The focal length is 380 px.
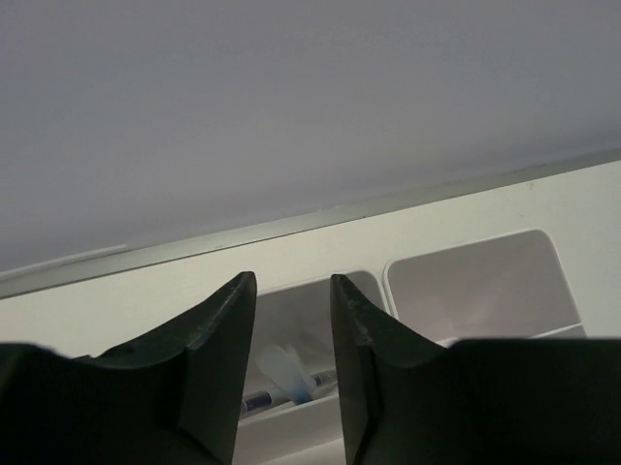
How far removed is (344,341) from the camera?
0.097 m

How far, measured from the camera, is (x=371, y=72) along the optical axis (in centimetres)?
28.8

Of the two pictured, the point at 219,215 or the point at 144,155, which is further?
the point at 219,215

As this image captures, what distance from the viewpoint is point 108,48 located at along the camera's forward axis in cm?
22.4

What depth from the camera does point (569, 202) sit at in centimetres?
39.0

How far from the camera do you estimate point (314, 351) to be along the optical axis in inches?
8.08

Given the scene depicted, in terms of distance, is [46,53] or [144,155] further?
[144,155]

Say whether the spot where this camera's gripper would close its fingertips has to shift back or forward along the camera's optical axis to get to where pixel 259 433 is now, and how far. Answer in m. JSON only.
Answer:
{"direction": "forward", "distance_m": 0.028}

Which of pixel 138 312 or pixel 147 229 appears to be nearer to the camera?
pixel 138 312

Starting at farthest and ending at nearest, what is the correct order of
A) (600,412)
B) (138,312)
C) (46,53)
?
(138,312)
(46,53)
(600,412)

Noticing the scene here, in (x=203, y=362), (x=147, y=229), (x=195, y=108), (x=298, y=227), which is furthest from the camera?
(x=298, y=227)

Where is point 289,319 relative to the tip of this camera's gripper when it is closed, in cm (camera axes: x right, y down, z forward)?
(-0.3, 2.3, 3.7)

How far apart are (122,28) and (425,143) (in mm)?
272

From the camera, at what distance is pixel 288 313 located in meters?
0.184

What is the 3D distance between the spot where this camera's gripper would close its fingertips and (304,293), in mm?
33

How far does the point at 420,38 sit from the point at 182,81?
0.173m

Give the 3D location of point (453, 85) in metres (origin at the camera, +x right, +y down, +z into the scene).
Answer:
(0.125, -0.131, 0.321)

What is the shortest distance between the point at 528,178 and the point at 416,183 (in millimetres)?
129

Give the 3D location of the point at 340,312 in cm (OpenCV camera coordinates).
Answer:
(1.0, 2.1, 10.9)

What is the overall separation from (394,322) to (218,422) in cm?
5.1

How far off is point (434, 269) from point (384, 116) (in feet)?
0.580

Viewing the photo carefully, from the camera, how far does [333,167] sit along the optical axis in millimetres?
360

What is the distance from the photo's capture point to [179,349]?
0.076m

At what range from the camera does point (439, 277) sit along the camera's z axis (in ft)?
0.676

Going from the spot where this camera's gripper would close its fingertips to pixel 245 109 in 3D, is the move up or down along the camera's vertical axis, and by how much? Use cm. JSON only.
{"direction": "up", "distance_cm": 11.4}

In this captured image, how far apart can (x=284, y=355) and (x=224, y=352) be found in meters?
0.099

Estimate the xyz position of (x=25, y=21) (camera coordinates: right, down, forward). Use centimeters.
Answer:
(-15.2, -11.7, 20.3)
